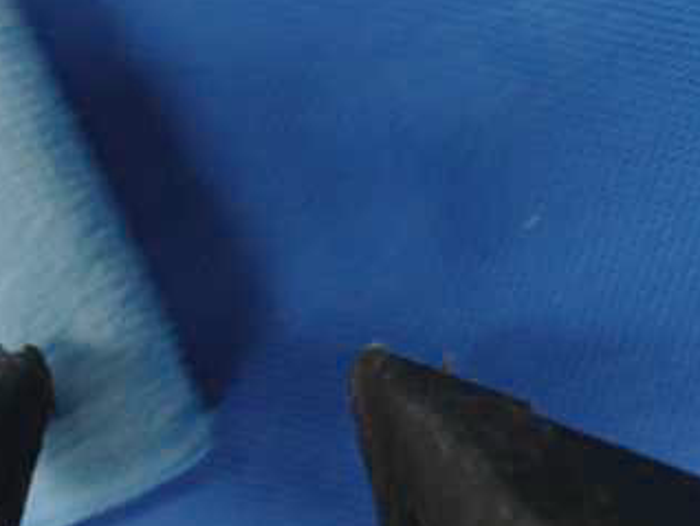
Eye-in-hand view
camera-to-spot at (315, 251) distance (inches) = 7
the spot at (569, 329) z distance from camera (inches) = 7
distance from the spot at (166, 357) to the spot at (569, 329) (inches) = 2
